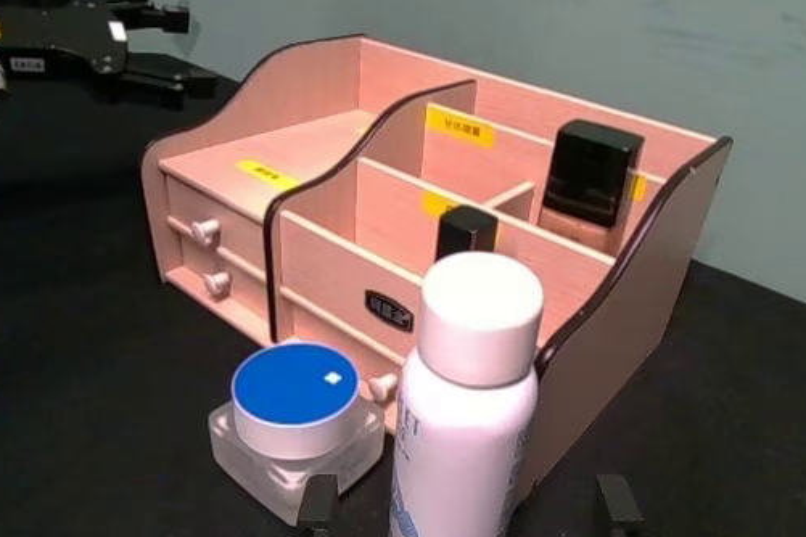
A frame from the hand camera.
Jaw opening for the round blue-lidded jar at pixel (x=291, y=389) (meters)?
0.049
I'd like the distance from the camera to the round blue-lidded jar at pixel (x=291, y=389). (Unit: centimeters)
26.8
